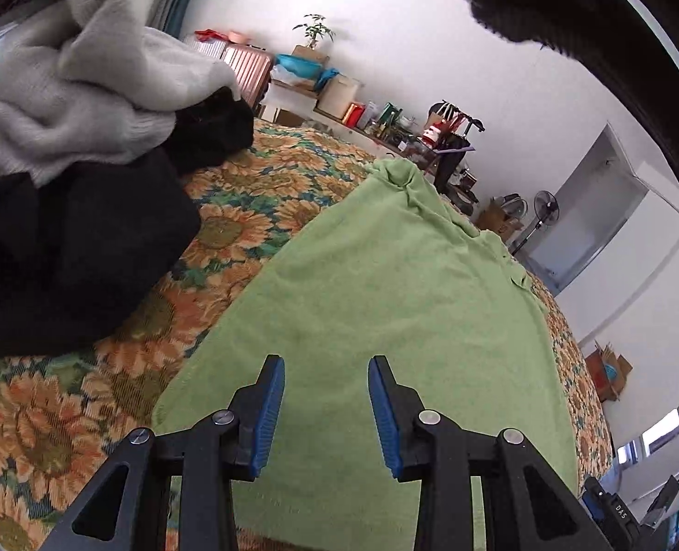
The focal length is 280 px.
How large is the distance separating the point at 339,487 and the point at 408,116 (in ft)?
8.61

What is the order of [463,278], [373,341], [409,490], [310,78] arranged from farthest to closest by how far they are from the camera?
[310,78]
[463,278]
[373,341]
[409,490]

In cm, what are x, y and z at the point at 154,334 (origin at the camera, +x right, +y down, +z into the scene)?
(-11.0, 3.4, 14.4)

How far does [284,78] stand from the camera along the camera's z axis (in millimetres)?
1584

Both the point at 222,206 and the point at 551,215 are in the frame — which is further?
the point at 551,215

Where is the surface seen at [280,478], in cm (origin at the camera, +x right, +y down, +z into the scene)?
(-2.6, 9.3, 10.6)

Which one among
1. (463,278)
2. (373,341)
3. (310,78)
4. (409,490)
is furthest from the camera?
(310,78)

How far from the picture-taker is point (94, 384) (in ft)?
0.34

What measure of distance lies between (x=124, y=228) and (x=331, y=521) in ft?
0.58

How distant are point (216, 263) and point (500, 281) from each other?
393mm

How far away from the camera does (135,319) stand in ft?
0.47

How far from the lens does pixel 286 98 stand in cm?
170.1

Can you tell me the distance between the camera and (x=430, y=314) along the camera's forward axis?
247 millimetres

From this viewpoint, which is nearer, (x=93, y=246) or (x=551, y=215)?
(x=93, y=246)

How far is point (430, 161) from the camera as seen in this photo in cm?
183.0

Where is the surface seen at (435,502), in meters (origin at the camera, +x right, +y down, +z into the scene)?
(0.021, 0.047, 0.044)

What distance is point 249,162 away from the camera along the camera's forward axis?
0.33m

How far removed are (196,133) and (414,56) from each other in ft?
8.09

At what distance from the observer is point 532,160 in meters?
2.31

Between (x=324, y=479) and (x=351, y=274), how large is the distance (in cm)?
15.1

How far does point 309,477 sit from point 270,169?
317 millimetres

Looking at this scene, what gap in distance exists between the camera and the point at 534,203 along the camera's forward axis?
2.60m
